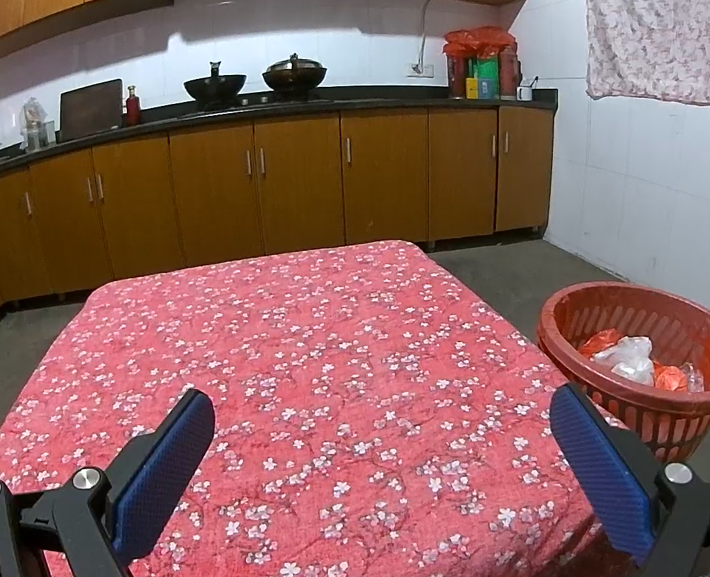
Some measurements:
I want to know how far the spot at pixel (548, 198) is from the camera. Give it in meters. 2.03
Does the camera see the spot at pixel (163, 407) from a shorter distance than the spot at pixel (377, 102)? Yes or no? Yes.
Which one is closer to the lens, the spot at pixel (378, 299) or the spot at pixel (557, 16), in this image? spot at pixel (378, 299)
